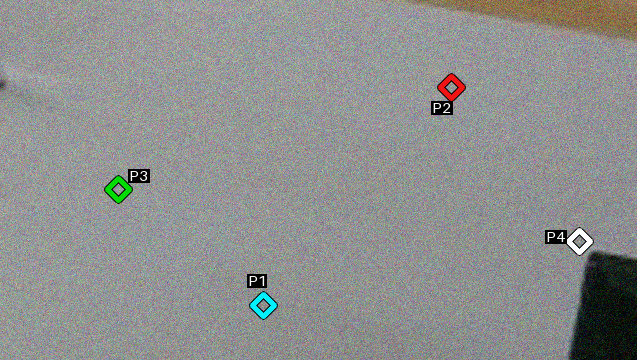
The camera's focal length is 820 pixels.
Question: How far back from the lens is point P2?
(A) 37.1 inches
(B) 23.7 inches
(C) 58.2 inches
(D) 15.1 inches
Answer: D

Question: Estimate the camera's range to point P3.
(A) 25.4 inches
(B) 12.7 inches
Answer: B

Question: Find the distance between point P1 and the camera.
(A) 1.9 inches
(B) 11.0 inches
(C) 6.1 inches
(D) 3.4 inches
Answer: B

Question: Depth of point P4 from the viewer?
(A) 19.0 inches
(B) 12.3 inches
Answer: B

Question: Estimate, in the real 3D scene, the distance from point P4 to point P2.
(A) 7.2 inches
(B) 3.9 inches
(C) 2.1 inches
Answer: B

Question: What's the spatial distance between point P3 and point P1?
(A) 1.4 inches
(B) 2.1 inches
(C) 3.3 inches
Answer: C

